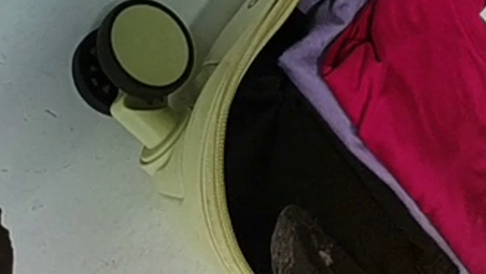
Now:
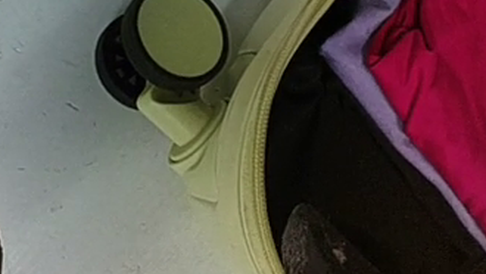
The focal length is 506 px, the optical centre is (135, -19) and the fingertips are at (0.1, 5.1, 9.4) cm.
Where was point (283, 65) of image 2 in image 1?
[240, 75]
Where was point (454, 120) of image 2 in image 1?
[404, 124]
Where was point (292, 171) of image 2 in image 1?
[253, 171]
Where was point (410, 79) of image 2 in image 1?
[361, 87]
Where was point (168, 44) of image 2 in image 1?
[139, 56]
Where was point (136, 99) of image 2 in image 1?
[109, 106]
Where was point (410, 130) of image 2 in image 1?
[362, 134]
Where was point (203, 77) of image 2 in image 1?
[171, 86]
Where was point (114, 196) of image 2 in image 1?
[90, 195]
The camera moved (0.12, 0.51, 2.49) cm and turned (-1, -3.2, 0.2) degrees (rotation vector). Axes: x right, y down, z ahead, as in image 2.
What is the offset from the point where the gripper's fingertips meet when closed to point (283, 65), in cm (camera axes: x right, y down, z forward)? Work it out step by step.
Match in image 1: (240, 75)
Lens distortion: too large to triangulate
Depth by eye ≈ 17.6 cm
Right of the camera ≈ 5.4 cm
Down from the camera ≈ 3.0 cm
From the fingertips = (right, down, depth) − fingertips = (5.4, 3.0, 17.6) − (0.1, 5.1, 9.4) = (5.3, -2.1, 8.2) cm
Would closing now pinch that exact spot? no
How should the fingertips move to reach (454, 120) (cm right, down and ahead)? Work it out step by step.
Match in image 1: (404, 124)
Lens distortion: too large to triangulate
Depth by eye ≈ 22.5 cm
Right of the camera ≈ 16.9 cm
Down from the camera ≈ 7.3 cm
From the fingertips = (right, down, depth) − fingertips = (16.9, 7.3, 22.5) − (0.1, 5.1, 9.4) = (16.8, 2.2, 13.1) cm
Would closing now pinch that exact spot? no
